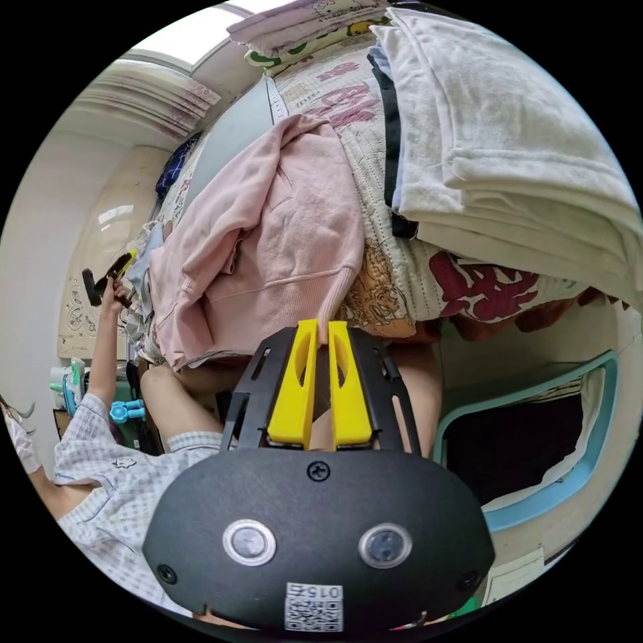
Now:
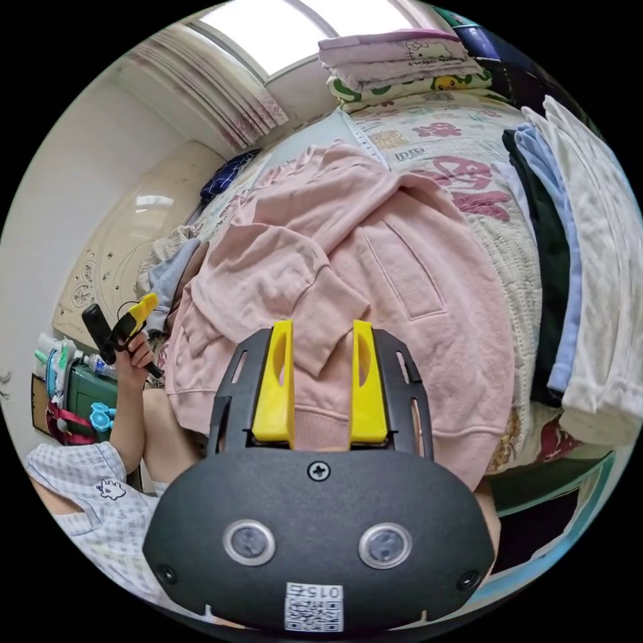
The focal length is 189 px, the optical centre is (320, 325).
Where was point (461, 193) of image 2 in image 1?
[337, 114]
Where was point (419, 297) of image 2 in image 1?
[280, 195]
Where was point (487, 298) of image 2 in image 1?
[335, 176]
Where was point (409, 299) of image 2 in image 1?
[274, 199]
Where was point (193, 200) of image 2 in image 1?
[150, 198]
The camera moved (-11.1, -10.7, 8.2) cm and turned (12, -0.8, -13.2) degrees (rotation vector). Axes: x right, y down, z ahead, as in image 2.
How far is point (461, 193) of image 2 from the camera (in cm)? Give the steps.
Match in image 1: (337, 114)
Lens distortion: too large to triangulate
Estimated depth ≈ 20.8 cm
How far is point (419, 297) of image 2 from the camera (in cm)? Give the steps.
Match in image 1: (280, 195)
Lens distortion: too large to triangulate
Estimated depth ≈ 16.9 cm
